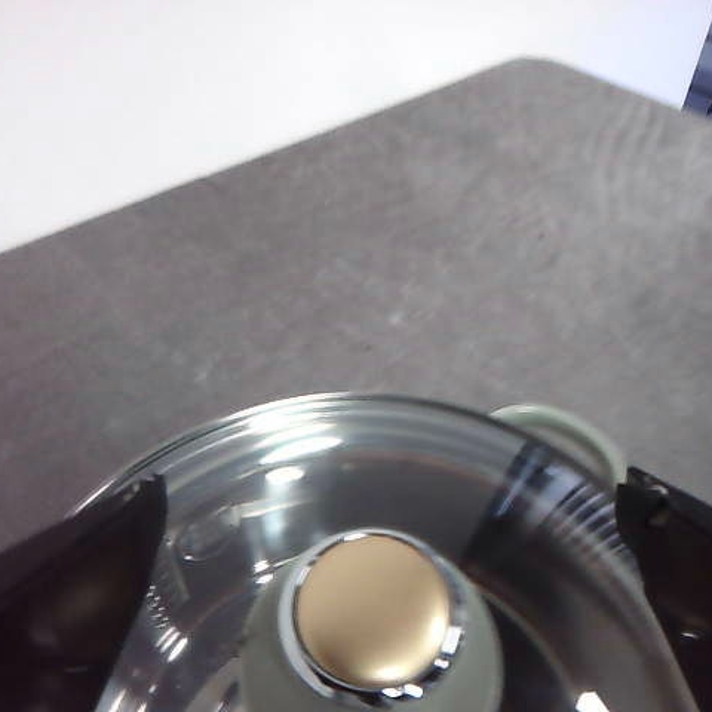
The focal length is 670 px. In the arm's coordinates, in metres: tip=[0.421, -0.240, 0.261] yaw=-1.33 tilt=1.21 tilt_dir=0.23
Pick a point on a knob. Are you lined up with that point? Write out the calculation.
Knob: pixel (371, 611)
Spot straight below the gripper: (390, 633)
Offset right in the picture: about -0.005 m
Offset up in the picture: about 0.005 m
Picture right, in the arm's axes = (cos(yaw), sin(yaw)) = (cos(-1.33), sin(-1.33)) = (0.238, -0.971)
Picture up, in the arm's axes = (-sin(yaw), cos(yaw)) = (0.971, 0.238)
Move = offset right * picture right + offset up * picture up = -0.005 * (0.238, -0.971) + 0.005 * (0.971, 0.238) = (0.004, 0.006) m
Goal = tip + move = (0.421, -0.240) + (0.004, 0.006) = (0.425, -0.234) m
Length of the move = sqrt(0.004^2 + 0.006^2) = 0.007 m
Lined up (within 0.02 m)? 0.007 < 0.02, so yes
